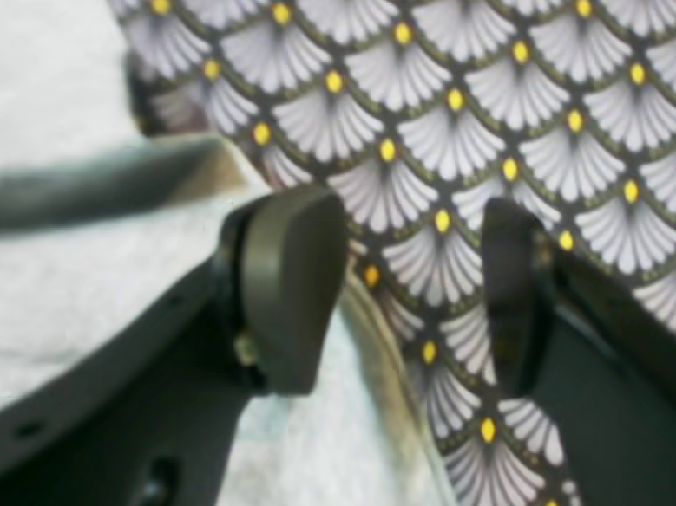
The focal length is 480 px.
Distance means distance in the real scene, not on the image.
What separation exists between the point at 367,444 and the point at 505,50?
0.420 ft

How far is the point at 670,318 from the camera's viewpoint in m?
0.131

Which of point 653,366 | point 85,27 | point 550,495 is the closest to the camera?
point 653,366

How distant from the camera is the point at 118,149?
6.00 inches

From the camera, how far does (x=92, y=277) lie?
152mm

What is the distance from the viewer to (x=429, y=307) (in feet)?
0.460

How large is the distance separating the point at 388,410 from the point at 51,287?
0.347ft

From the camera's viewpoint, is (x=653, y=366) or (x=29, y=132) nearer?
(x=653, y=366)

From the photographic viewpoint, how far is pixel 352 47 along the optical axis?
151 millimetres

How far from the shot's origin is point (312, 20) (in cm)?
15.4

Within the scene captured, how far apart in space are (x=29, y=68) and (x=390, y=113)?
0.367ft

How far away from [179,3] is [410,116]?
8.1 centimetres

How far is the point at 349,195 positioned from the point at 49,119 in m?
0.094

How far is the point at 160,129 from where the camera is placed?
0.504 feet

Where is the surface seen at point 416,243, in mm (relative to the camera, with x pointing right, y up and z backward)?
(24, 3, -143)

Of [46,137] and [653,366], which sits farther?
[46,137]

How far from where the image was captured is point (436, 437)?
0.443ft

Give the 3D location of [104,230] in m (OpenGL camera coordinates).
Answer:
(-0.069, 0.006, -0.154)

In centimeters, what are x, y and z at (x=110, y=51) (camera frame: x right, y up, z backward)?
(-6.9, 6.2, -15.9)

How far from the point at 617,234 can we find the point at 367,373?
8.6cm

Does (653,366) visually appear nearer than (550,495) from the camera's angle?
Yes

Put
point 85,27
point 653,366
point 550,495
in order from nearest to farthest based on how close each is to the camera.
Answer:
1. point 653,366
2. point 550,495
3. point 85,27

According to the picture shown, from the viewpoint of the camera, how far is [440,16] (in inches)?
5.90
